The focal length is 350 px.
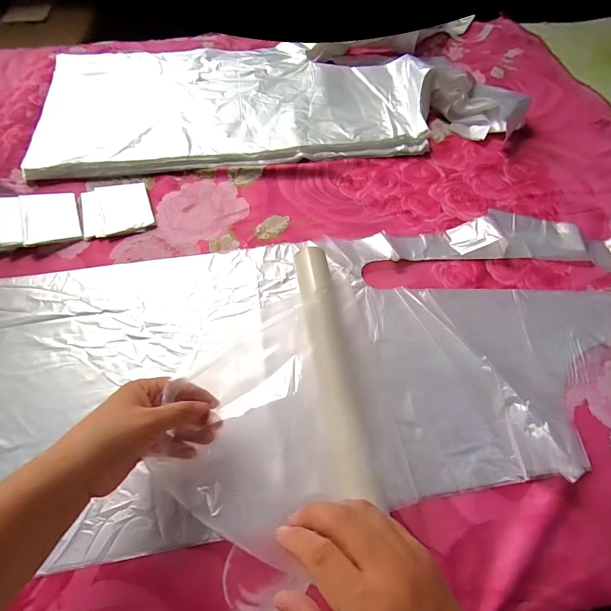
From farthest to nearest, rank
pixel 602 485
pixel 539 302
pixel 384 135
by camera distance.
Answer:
pixel 384 135
pixel 539 302
pixel 602 485

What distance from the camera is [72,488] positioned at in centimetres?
23.2

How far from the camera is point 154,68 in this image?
604mm

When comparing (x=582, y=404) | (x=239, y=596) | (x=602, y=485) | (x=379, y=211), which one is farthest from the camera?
(x=379, y=211)

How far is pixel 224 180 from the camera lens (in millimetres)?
510

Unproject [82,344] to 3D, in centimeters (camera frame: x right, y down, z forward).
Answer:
(-24.6, 4.2, 38.8)

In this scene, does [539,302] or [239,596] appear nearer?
[239,596]

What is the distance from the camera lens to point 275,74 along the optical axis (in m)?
0.61

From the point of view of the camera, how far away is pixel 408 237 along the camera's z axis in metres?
0.46

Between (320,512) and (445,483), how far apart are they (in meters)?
0.17

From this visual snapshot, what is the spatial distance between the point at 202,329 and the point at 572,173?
22.33 inches

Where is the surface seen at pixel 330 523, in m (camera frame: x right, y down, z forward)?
(0.015, 0.126, 0.204)

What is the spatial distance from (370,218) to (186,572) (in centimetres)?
43.1

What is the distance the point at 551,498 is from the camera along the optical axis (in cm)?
31.6

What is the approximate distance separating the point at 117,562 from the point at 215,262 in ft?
1.01

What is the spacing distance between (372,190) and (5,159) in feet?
1.72

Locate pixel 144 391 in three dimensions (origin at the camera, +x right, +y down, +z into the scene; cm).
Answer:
(-13.3, 7.0, 29.0)

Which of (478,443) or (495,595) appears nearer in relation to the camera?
(495,595)

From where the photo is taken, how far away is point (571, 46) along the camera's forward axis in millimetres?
658

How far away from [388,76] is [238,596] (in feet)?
2.40

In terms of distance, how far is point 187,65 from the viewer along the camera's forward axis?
0.61m

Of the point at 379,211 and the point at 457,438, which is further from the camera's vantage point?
the point at 379,211

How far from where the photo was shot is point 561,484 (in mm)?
321
